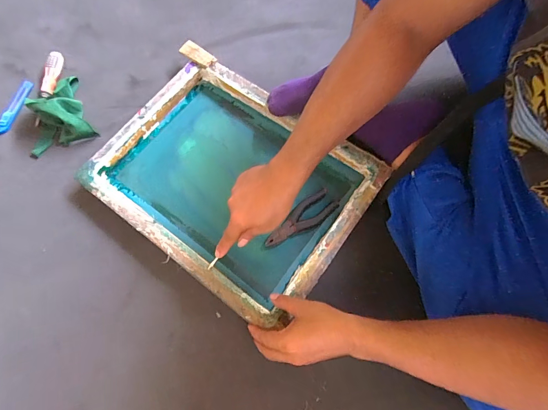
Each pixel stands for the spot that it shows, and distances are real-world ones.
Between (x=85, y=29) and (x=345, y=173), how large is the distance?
0.692m

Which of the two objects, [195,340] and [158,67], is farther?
[158,67]

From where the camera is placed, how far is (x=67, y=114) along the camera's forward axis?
592 mm

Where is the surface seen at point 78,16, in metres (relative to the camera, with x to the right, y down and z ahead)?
(-0.467, -0.449, 0.725)

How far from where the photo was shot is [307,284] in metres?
0.522

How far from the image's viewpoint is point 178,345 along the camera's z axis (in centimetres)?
52.6

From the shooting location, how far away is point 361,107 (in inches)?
16.22

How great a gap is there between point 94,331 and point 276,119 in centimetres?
50.4

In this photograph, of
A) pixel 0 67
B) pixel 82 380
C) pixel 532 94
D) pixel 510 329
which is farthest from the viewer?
pixel 0 67

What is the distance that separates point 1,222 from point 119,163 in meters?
0.252

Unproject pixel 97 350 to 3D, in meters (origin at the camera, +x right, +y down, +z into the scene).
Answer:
(-0.296, 0.243, 0.522)

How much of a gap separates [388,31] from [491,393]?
40.3 cm

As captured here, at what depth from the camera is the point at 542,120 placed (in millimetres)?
311

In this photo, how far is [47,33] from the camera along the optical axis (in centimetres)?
71.4

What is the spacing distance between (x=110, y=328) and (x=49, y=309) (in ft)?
0.400

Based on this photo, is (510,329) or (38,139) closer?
(510,329)

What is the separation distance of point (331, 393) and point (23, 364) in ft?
1.637

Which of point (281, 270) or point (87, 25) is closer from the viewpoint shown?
point (281, 270)

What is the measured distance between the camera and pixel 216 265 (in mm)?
541

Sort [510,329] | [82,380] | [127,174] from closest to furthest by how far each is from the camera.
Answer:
1. [510,329]
2. [82,380]
3. [127,174]

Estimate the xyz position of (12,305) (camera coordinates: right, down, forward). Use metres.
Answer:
(-0.468, 0.179, 0.547)

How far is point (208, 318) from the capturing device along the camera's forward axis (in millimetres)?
537

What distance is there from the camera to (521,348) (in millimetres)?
348
